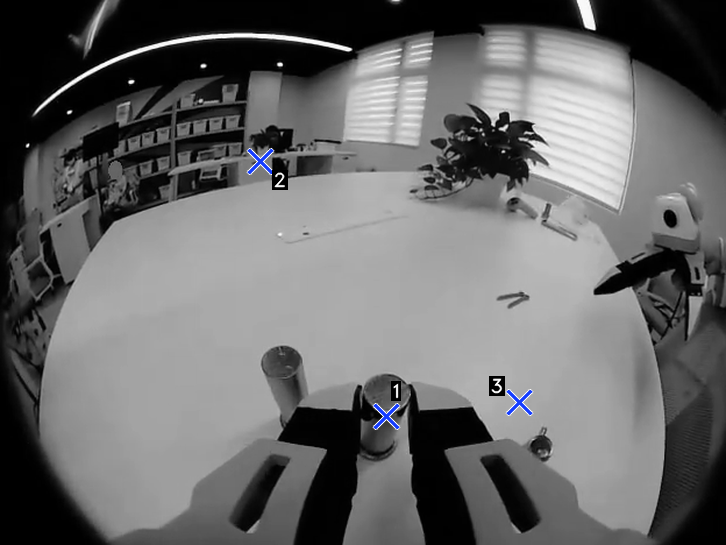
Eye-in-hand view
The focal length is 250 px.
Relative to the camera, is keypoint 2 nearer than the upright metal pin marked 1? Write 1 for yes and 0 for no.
0
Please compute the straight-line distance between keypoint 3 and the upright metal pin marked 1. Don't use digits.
thirteen centimetres
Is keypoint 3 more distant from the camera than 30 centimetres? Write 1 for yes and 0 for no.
0
